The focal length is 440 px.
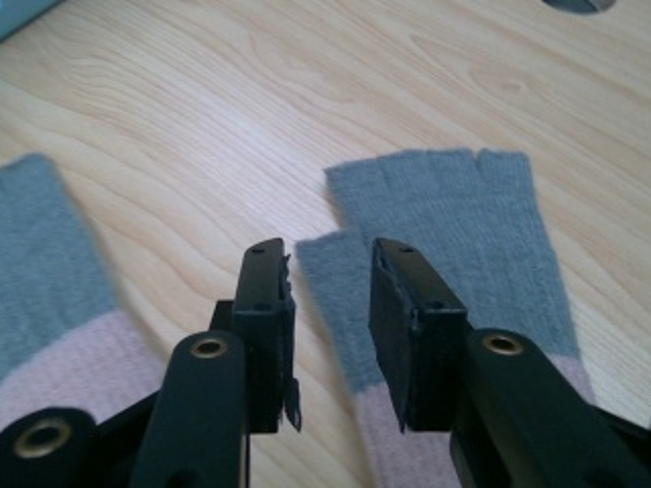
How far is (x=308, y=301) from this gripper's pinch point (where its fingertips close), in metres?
0.075

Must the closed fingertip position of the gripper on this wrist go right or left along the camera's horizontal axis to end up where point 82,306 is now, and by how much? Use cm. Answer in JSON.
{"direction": "left", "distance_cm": 9.9}

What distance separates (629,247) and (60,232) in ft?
0.833

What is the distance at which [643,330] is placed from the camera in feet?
0.626

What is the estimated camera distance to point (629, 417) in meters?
0.175

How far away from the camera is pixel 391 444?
14.7 cm

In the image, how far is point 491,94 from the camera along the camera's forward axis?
0.243 metres

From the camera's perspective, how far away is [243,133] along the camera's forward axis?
0.222 meters

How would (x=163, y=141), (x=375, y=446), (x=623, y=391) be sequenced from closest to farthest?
(x=375, y=446), (x=623, y=391), (x=163, y=141)

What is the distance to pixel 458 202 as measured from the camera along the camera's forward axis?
203 millimetres

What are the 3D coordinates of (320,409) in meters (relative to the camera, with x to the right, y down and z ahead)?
(-0.002, 0.063, 0.168)

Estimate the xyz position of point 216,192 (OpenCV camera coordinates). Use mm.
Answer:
(-52, -25, 206)

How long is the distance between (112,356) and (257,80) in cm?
15.9

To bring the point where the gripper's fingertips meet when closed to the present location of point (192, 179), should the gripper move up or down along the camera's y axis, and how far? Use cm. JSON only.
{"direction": "up", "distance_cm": 3.9}

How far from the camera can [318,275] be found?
0.179 metres

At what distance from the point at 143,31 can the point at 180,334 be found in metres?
0.185

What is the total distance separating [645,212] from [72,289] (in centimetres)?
25.8

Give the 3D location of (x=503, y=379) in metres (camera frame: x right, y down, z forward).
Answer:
(0.025, 0.019, 0.064)

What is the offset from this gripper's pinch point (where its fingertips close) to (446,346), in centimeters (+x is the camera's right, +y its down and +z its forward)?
(2.0, 0.8, -3.8)

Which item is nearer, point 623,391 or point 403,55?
point 623,391

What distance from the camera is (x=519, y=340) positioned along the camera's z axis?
7.4cm

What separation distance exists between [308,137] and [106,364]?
14.0cm

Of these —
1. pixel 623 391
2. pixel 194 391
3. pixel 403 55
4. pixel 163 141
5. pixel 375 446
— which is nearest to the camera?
pixel 194 391

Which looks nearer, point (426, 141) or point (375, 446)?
point (375, 446)

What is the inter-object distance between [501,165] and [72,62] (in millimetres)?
237

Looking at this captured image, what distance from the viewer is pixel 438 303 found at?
76 millimetres

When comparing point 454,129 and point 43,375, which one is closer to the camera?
point 43,375
